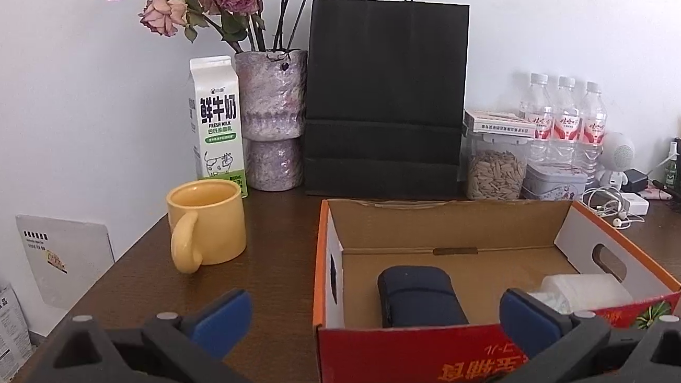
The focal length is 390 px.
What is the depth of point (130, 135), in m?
0.730
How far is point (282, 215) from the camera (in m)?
0.572
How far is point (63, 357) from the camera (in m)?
0.063
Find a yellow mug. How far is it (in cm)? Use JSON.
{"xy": [206, 223], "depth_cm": 40.5}
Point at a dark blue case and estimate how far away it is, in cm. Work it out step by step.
Location: (420, 299)
Endpoints: (379, 297), (456, 295)
Size in pixels = √((456 − 379)² + (297 − 295)²) = 77 px
Real size ≈ 6.9 cm
Depth = focal length × real size ÷ size in pixels = 390 × 6.9 ÷ 77 = 34.9 cm
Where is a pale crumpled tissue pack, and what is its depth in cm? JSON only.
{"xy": [583, 291], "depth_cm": 32.4}
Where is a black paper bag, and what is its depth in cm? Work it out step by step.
Location: (384, 98)
Endpoints: (308, 68), (464, 78)
Size in pixels = √((464 − 308)² + (78 − 68)²) = 156 px
Real size ≈ 24.6 cm
Depth = focal length × real size ÷ size in pixels = 390 × 24.6 ÷ 156 = 61.5 cm
